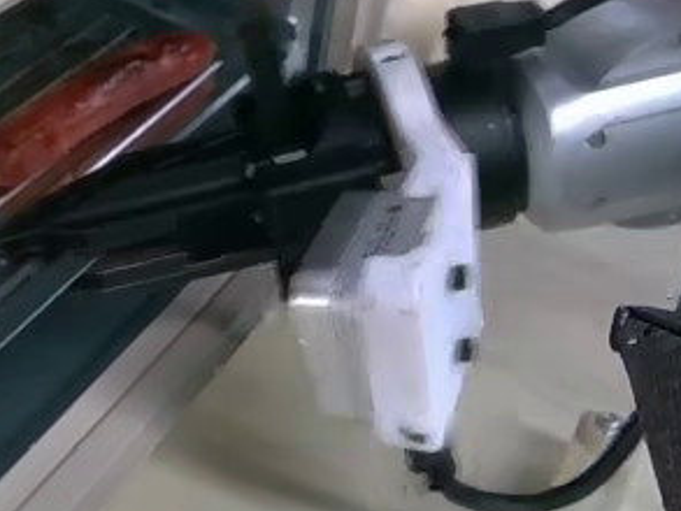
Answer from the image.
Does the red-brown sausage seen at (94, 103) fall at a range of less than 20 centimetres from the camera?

no

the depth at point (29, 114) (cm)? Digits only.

28.2

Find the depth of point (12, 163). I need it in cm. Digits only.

26.8

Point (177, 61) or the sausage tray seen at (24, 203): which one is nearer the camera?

sausage tray seen at (24, 203)

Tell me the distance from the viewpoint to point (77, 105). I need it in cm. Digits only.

28.6

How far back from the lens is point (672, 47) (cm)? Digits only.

23.3

